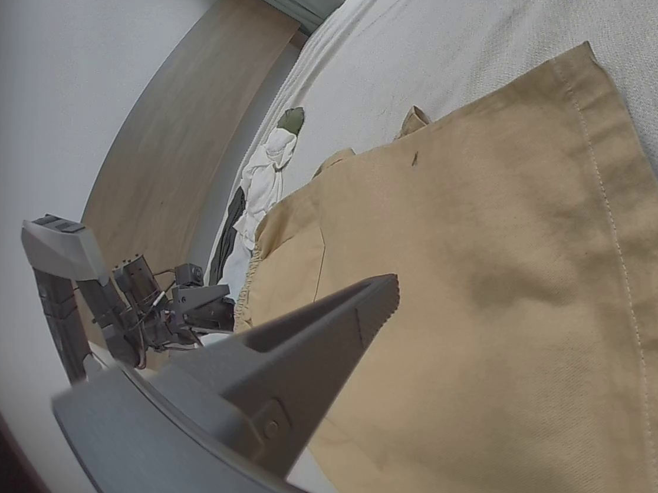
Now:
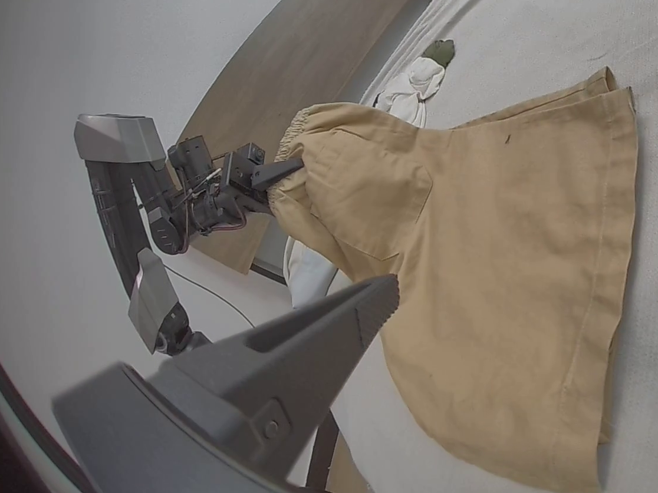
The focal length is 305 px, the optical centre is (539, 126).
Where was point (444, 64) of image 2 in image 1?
[295, 131]
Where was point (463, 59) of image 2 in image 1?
[308, 126]
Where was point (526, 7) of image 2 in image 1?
[351, 71]
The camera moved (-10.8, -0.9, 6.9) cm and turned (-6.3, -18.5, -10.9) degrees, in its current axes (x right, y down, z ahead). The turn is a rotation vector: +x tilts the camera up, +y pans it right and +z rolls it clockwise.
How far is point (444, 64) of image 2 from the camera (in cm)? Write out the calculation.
Match in image 1: (295, 131)
Lens distortion: too large to triangulate
Estimated depth ≈ 56.2 cm
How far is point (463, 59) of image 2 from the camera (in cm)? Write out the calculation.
Match in image 1: (308, 126)
Lens distortion: too large to triangulate
Estimated depth ≈ 51.5 cm
